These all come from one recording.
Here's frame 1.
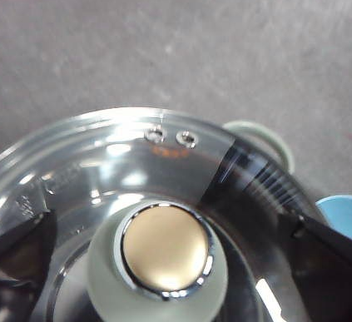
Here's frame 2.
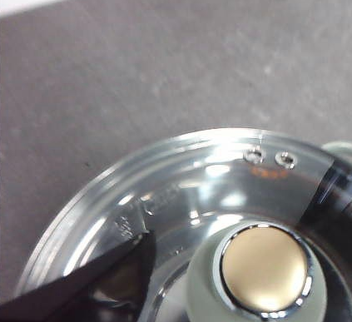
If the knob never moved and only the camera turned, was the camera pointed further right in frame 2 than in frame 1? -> no
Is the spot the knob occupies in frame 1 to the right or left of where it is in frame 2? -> left
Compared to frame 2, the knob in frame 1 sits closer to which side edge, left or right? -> left
